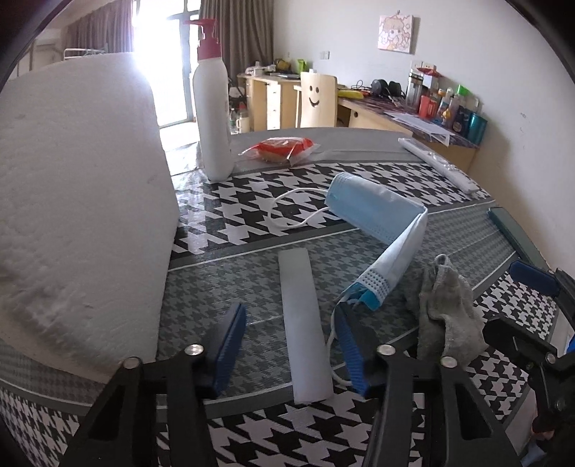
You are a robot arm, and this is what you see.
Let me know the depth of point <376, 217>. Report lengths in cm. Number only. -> 17.8
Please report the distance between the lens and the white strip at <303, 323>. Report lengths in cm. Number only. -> 13.0
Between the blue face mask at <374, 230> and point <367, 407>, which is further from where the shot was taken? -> blue face mask at <374, 230>
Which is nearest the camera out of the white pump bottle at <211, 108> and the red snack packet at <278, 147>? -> white pump bottle
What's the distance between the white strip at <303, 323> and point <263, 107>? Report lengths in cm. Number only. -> 253.6
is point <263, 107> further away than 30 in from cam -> Yes
